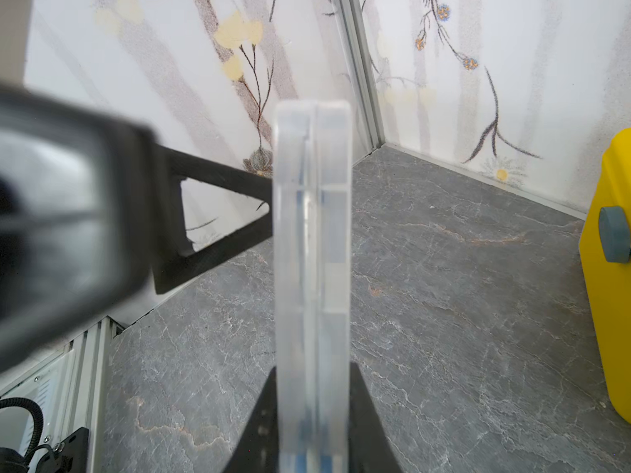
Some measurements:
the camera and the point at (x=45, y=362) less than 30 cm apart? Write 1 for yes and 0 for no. 0
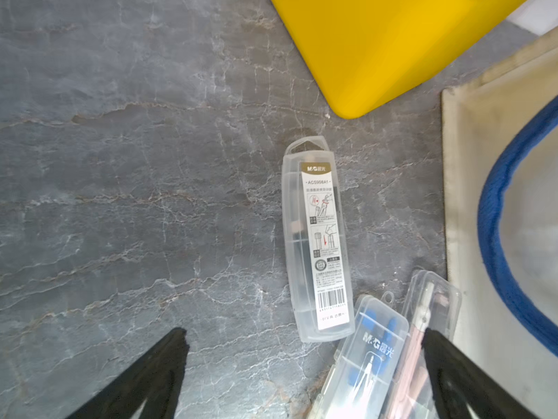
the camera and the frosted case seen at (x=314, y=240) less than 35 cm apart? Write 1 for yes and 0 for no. 1
